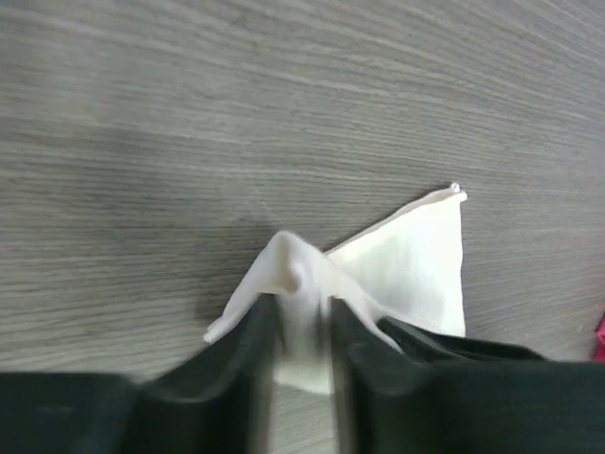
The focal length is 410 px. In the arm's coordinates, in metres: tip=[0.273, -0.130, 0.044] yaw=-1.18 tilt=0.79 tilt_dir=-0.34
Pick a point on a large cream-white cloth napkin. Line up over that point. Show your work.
Large cream-white cloth napkin: pixel (397, 271)
Spot straight below the gripper: (289, 295)
Offset right in the image: about 0.079 m
Offset up in the image: about -0.014 m (measured in the arm's xy plane; from this camera angle, the point appears above the landing spot)
Image right, in the arm's axes = (cos(yaw), sin(yaw)) = (cos(-1.18), sin(-1.18)) = (0.381, -0.925)
Image up, in the arm's axes = (-sin(yaw), cos(yaw)) = (0.925, 0.381)
Move = offset right * image right + offset up * image up = 0.079 * (0.381, -0.925) + (-0.014) * (0.925, 0.381) = (0.017, -0.078) m
Goal = tip + move = (0.273, -0.130) + (0.017, -0.078) = (0.290, -0.208) m
Length of the move = sqrt(0.017^2 + (-0.078)^2) = 0.080 m
Lined up to begin with (within 0.02 m)? 0.080 >= 0.02, so no
